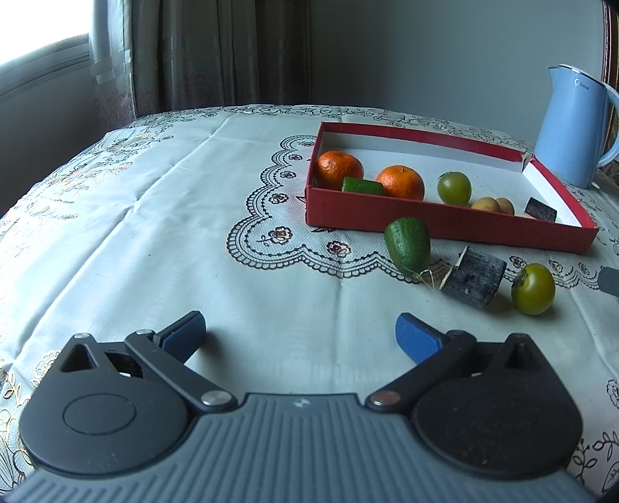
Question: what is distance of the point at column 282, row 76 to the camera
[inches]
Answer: approx. 42.1 inches

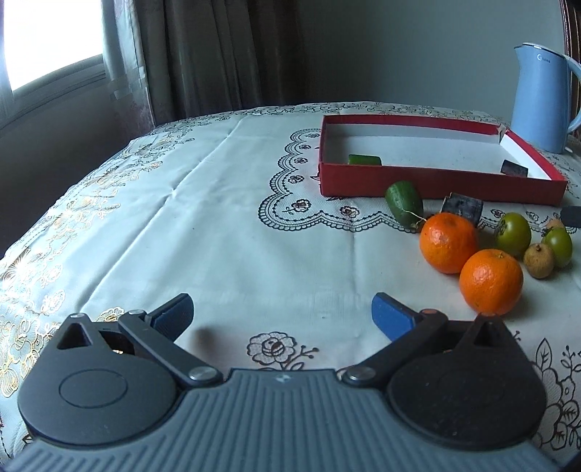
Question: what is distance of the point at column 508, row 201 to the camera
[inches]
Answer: approx. 8.5 inches

